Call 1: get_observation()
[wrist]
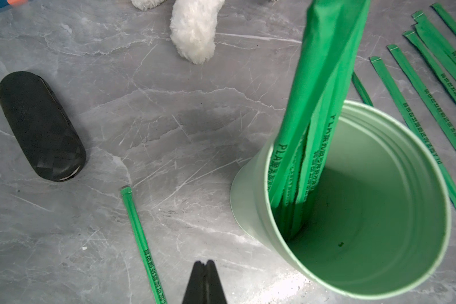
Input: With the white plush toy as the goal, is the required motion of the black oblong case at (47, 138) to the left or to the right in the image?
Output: right
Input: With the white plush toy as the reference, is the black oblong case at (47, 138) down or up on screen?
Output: down
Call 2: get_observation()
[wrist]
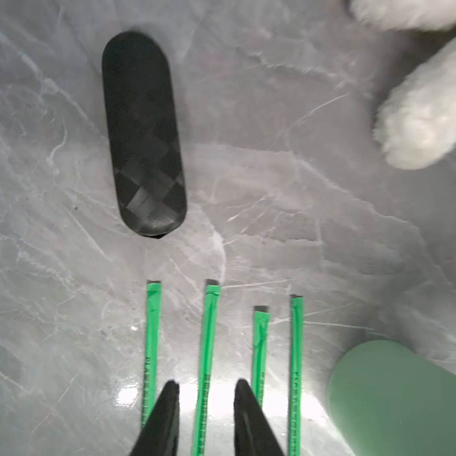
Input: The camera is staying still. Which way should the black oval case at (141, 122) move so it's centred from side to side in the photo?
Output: right
